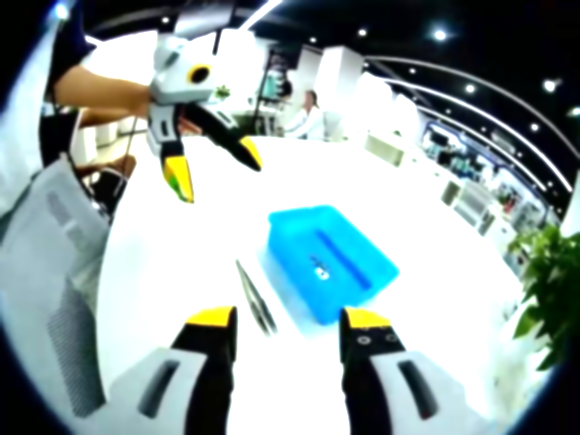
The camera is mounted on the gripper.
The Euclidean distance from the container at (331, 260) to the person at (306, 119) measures 230 centimeters.
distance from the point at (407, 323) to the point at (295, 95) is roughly 488 centimeters
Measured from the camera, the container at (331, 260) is 29 centimeters away.
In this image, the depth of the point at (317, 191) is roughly 49 centimeters.
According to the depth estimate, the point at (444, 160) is 344 centimeters from the camera.
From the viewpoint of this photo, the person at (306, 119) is 220 centimeters away.
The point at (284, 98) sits 202 centimeters from the camera.
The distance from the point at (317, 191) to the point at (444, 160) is 482 centimeters.
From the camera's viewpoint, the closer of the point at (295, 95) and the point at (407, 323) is the point at (407, 323).
